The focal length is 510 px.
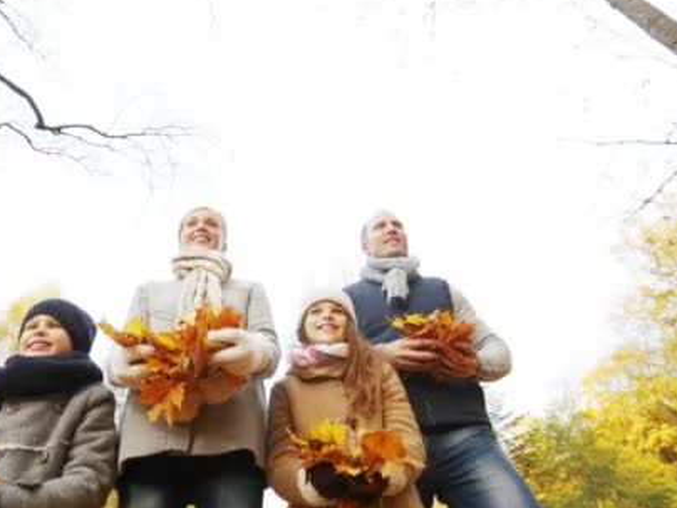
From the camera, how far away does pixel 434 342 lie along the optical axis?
2647 mm

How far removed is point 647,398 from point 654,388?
0.74 meters

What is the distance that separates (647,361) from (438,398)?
21.8 meters

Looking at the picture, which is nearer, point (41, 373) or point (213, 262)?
point (41, 373)

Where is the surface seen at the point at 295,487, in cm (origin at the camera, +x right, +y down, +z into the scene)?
(-18, 97, 211)

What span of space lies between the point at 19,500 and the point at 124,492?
0.46 m

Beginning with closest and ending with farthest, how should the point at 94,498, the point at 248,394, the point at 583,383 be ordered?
the point at 94,498 → the point at 248,394 → the point at 583,383

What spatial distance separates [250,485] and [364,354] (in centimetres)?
86

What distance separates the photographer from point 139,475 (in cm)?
206

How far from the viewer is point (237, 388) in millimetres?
2064

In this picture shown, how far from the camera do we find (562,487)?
19.7 meters

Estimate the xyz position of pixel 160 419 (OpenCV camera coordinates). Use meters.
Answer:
(-0.76, 0.71, 2.10)

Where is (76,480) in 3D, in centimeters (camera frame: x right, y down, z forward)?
(-103, 89, 188)

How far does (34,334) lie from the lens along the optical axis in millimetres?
2370

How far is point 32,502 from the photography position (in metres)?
1.72

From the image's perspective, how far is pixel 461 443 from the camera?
2613 mm

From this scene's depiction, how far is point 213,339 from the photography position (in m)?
1.95

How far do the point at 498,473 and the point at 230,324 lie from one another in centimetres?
150

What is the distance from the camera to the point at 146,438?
80.1 inches

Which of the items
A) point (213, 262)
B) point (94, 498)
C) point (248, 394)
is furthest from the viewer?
point (213, 262)

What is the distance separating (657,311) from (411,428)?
18451 mm

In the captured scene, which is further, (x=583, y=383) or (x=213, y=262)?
(x=583, y=383)

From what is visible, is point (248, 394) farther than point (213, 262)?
No
